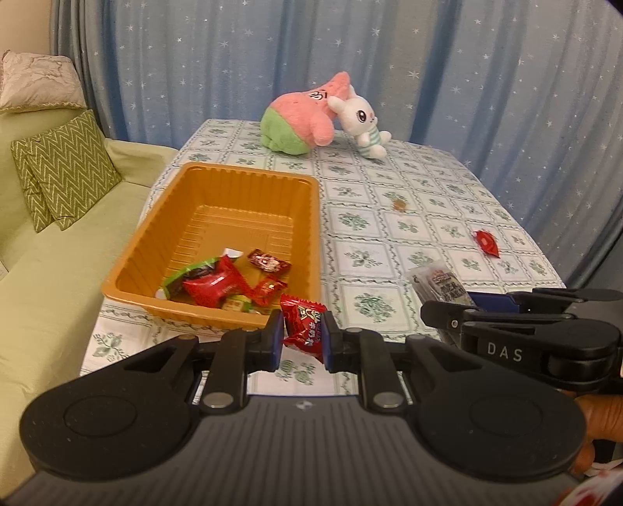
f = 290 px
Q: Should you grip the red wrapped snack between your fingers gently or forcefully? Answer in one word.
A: Gently
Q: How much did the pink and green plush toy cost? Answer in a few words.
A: Can't tell from the photo.
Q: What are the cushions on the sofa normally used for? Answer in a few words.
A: Comfort and support when sitting.
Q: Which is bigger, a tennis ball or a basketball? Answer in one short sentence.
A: A basketball is bigger than a tennis ball.
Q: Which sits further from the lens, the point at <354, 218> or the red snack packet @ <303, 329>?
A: the point at <354, 218>
